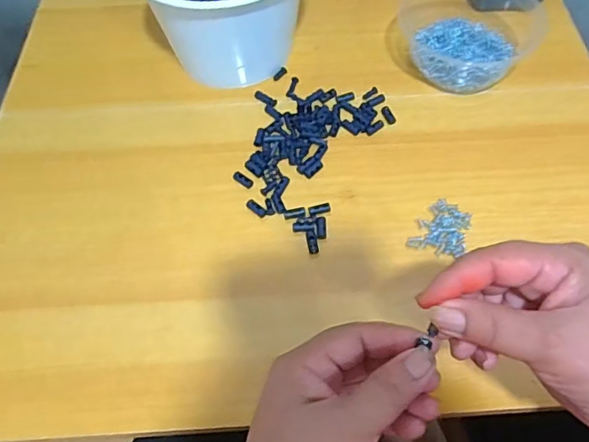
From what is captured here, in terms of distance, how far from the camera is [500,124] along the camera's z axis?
48.6 centimetres

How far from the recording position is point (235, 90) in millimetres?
523

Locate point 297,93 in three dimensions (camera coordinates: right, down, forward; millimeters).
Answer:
(4, -125, 512)

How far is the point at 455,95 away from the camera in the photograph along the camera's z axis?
50.6 cm

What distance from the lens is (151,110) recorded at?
51.3cm

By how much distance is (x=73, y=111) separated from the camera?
1.685 ft

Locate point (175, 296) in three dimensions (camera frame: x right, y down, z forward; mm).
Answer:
(-90, 57, 409)

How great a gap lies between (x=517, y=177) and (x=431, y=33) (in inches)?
7.06

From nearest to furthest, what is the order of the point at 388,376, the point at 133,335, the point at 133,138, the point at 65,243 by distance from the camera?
1. the point at 388,376
2. the point at 133,335
3. the point at 65,243
4. the point at 133,138

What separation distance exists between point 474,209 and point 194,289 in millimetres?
242

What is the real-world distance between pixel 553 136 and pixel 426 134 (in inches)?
4.63

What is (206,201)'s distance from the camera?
1.484ft

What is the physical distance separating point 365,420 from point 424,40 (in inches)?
16.14

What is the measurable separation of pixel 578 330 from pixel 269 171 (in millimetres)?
297

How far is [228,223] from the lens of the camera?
0.442 metres

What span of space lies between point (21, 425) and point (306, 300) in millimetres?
208

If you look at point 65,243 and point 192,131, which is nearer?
point 65,243

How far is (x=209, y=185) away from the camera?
0.461 m

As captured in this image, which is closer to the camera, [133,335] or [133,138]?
[133,335]

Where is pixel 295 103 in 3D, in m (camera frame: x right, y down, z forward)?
(0.002, -0.112, 0.501)

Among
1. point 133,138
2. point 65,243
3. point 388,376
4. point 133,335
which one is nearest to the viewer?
point 388,376

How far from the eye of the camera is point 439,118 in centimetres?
49.3

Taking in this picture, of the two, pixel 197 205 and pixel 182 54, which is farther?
pixel 182 54
